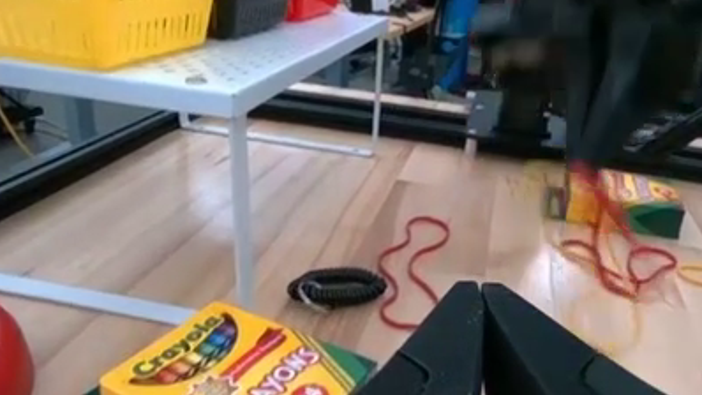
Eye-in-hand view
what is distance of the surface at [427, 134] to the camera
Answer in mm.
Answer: 640
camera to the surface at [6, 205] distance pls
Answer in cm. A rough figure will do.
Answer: 44
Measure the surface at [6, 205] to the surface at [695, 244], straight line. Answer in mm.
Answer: 531
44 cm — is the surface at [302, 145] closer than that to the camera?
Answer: no
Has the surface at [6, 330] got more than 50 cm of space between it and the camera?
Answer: no
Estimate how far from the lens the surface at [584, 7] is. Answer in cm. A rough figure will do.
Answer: 27
